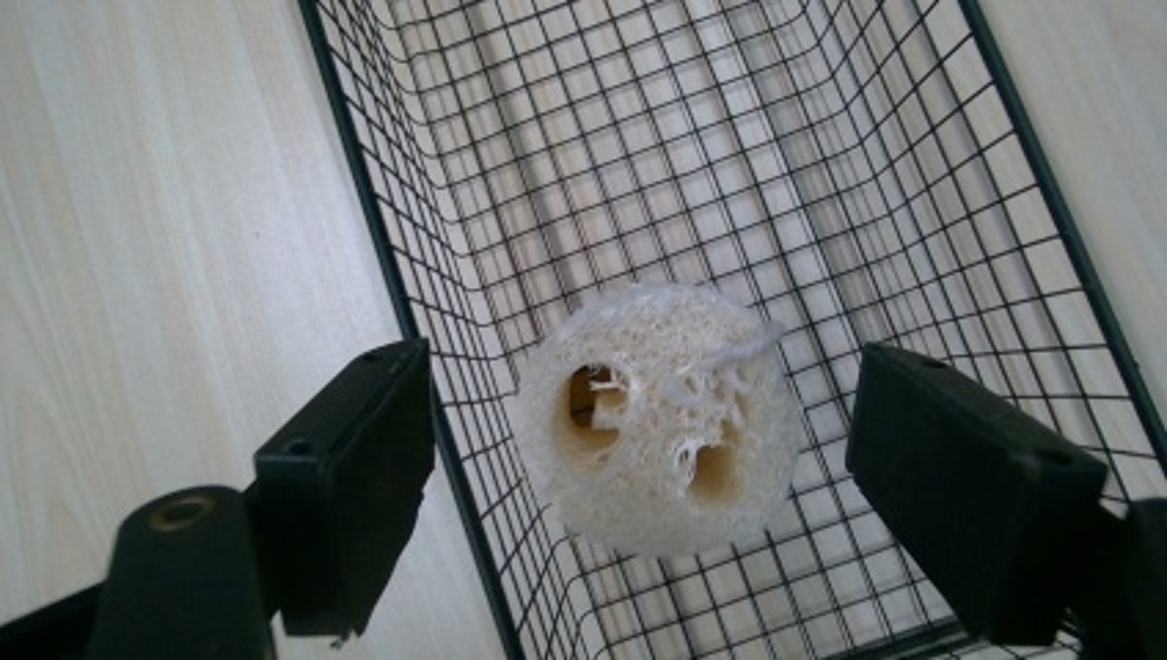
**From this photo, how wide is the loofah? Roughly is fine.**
2 inches

